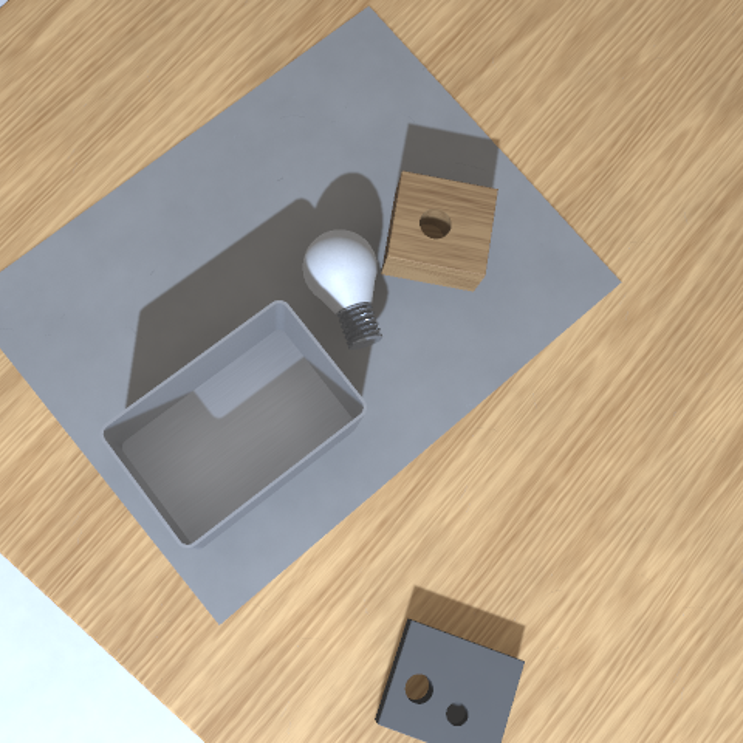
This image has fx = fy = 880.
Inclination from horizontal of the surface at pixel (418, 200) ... 0°
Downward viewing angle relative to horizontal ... 77°
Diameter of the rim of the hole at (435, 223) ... 2.2 cm
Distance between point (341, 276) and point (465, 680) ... 27.6 cm
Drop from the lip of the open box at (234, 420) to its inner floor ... 6.7 cm
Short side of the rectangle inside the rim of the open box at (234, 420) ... 8.9 cm
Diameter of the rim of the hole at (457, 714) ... 1.5 cm
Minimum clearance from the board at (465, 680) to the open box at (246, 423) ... 12.2 cm
